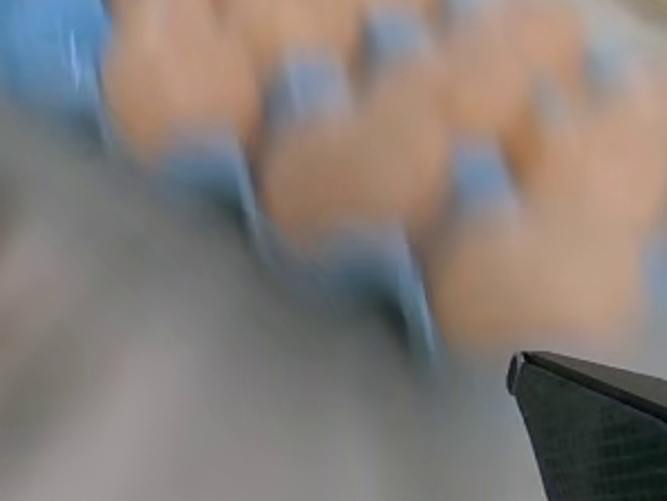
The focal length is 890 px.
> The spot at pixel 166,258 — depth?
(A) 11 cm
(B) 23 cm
(B)
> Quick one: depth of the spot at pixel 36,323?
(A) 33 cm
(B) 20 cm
(B)
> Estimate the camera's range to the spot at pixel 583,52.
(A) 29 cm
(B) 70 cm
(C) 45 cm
(A)
